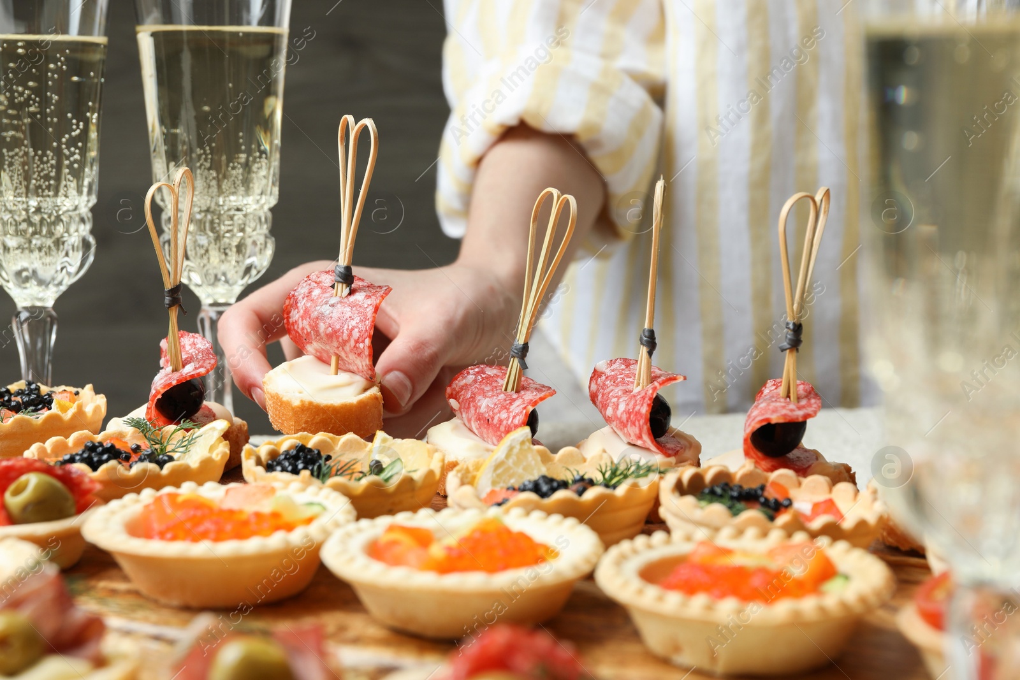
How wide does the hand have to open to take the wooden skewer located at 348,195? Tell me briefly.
About 8 mm, judging by the image.
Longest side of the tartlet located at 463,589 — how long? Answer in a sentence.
My estimate is 60 mm.
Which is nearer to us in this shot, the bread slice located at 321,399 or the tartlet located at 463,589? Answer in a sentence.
The tartlet is nearer.
